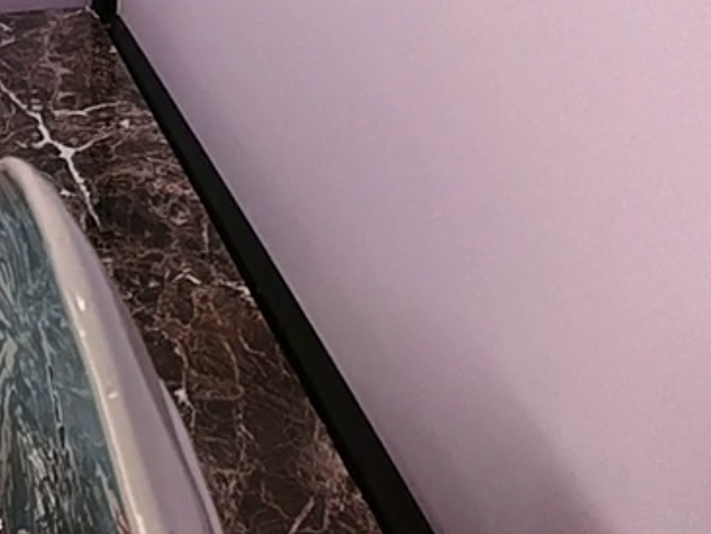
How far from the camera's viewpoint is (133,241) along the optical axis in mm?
424

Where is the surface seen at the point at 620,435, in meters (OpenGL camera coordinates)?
(0.098, -0.059, -0.226)

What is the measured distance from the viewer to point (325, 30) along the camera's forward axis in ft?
1.20

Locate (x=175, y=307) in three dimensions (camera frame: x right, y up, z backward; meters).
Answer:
(-0.108, -0.024, -0.389)

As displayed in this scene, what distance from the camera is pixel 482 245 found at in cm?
28.2

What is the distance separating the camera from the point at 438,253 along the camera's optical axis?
307mm

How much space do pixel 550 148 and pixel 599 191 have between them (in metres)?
0.03

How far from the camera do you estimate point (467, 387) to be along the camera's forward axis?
0.30 meters

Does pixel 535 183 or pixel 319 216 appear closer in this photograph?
pixel 535 183

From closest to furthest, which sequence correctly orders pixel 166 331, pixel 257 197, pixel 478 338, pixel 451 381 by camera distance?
pixel 478 338
pixel 451 381
pixel 166 331
pixel 257 197

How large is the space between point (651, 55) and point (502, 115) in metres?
0.07

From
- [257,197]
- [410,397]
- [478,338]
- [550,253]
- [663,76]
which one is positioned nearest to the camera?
[663,76]

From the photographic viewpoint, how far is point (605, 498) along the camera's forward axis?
9.17 inches

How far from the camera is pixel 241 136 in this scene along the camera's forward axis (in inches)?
18.95

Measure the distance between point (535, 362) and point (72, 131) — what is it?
0.42 metres

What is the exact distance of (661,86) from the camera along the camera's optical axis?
0.20 meters

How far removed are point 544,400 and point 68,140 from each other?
42.2 centimetres

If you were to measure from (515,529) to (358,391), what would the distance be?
0.14 m

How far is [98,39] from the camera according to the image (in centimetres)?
66.4

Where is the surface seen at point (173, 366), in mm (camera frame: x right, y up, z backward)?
(-100, -55, -354)

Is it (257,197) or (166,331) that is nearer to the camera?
(166,331)

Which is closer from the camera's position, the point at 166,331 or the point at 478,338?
the point at 478,338

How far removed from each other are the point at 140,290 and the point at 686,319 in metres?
0.31
